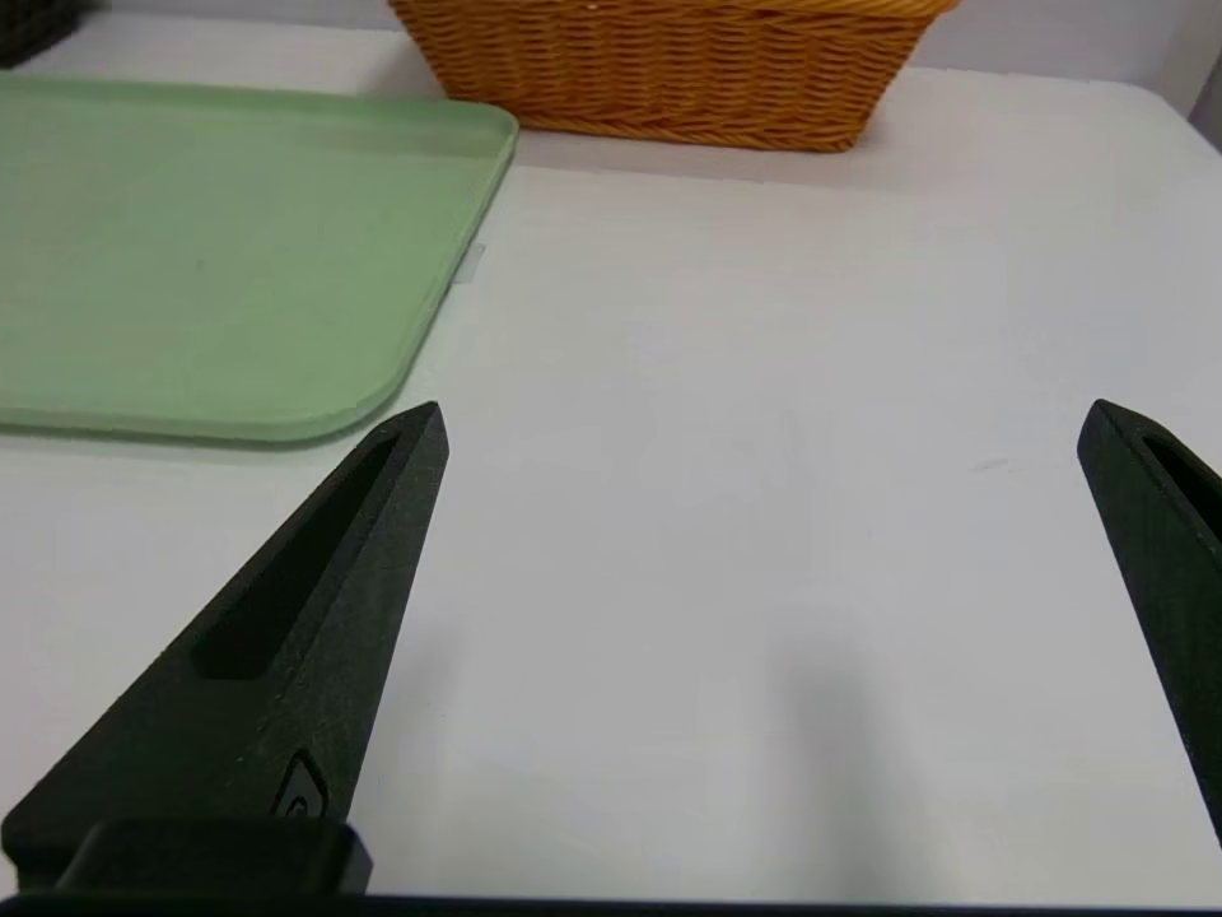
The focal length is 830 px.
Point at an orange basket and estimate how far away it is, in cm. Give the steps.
Pixel: (759, 74)
Edges: (437, 75), (894, 75)
Size in the image = 894 − 437 = 457 px
Real size ≈ 23.5 cm
Distance = focal length × real size / size in the image = 830 × 23.5 / 457 = 42.7 cm
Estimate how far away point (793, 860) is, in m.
0.178
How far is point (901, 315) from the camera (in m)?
0.339
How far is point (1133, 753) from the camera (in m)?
0.201
